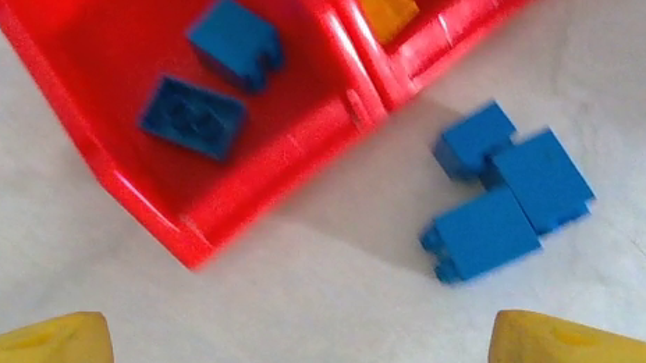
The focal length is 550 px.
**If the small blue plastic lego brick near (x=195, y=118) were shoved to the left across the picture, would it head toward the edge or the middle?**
the edge

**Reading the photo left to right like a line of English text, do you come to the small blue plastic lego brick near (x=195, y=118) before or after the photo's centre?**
before

